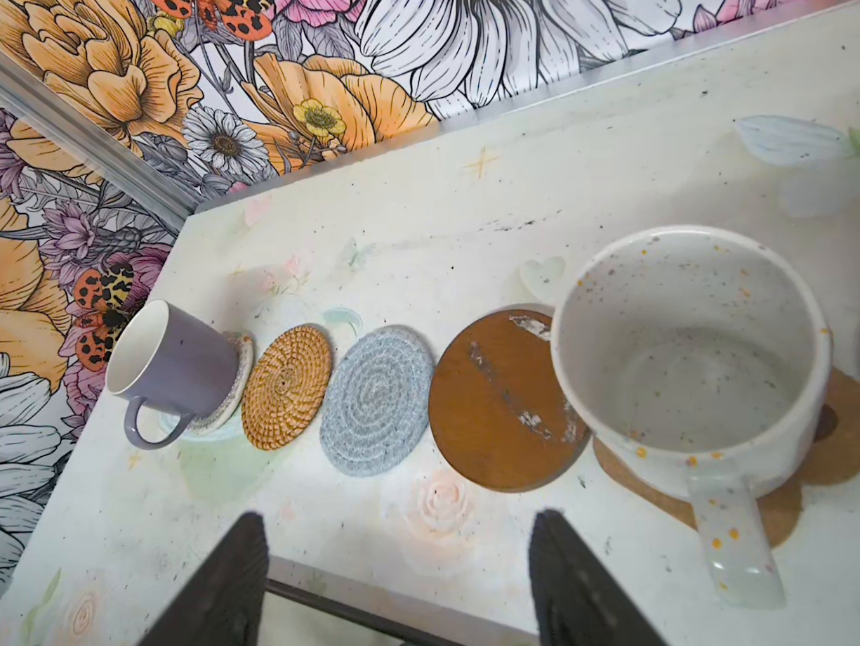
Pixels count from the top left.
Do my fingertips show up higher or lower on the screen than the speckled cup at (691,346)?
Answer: lower
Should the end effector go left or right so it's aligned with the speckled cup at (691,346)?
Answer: right
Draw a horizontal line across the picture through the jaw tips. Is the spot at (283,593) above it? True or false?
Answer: false
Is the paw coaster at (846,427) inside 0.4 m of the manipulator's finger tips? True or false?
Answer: true
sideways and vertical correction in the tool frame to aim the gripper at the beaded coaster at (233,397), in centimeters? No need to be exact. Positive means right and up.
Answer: [-15, -22]
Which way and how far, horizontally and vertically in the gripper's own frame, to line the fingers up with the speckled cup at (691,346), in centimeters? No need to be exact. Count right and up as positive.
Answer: [16, -6]
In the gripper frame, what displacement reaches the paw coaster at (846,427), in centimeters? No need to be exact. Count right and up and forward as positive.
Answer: [20, -7, 9]
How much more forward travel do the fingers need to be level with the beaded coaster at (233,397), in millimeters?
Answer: 295
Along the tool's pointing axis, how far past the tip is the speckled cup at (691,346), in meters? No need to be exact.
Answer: 0.14
